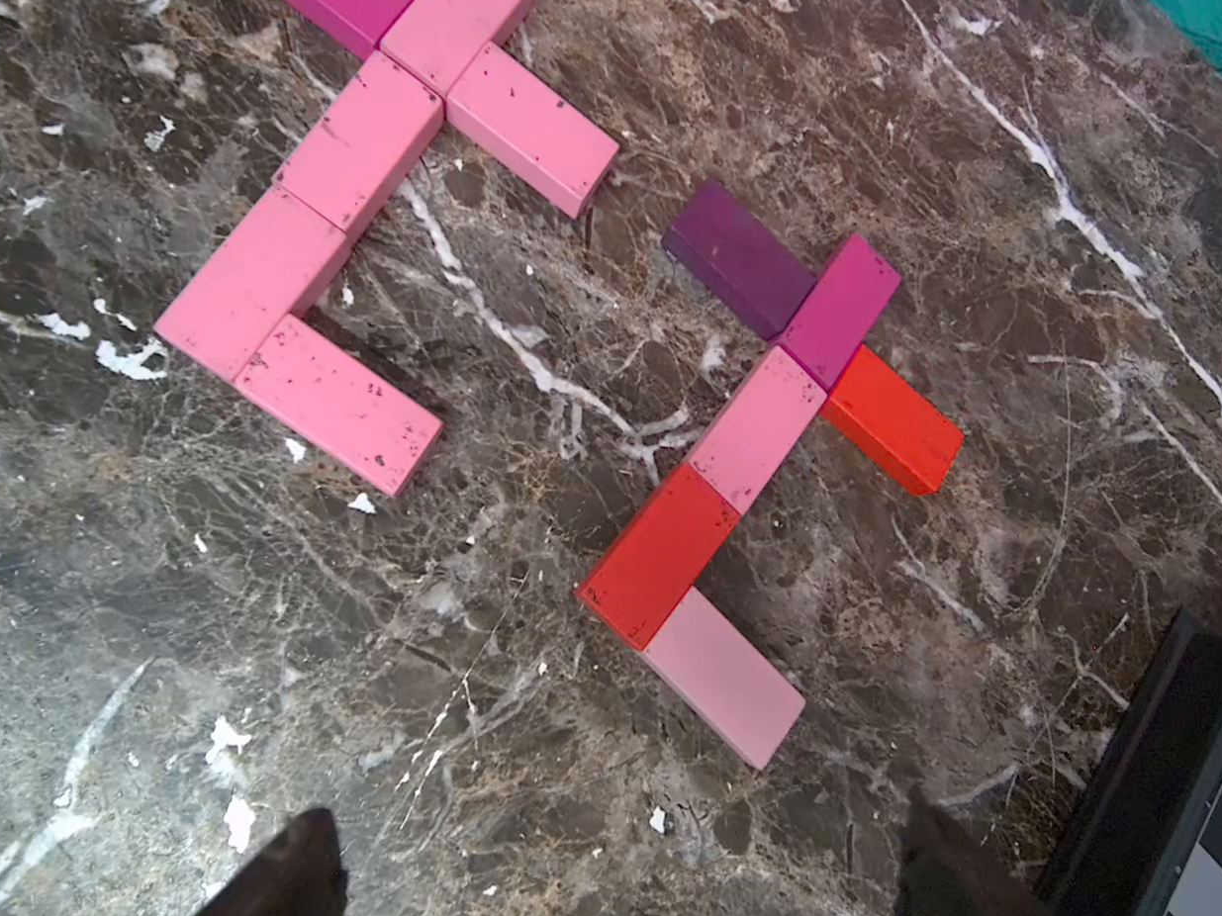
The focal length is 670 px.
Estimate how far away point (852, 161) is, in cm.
30.6
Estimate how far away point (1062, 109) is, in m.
0.345
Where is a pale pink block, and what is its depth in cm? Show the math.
Pixel: (502, 107)
Edges: (462, 75), (597, 181)
Span in pixels = sqrt((597 - 462)^2 + (181 - 75)^2) = 172 px
True span: about 6.1 cm
Depth = focal length * true span / span in pixels = 670 * 6.1 / 172 = 23.8 cm
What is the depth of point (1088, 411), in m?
0.322
